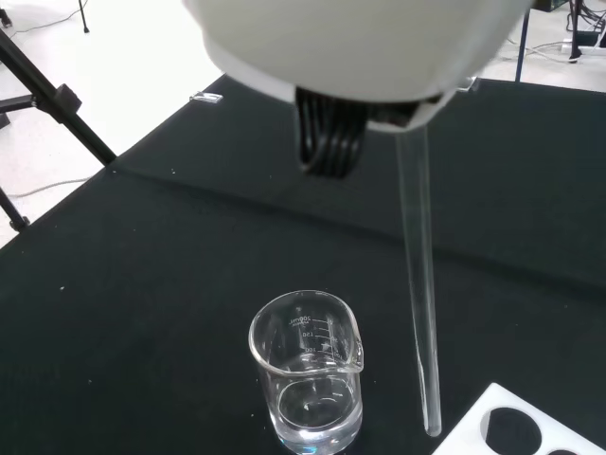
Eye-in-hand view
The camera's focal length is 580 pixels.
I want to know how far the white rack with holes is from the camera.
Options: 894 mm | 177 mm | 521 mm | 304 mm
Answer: 304 mm
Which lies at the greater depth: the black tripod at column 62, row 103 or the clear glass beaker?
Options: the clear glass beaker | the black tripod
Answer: the black tripod
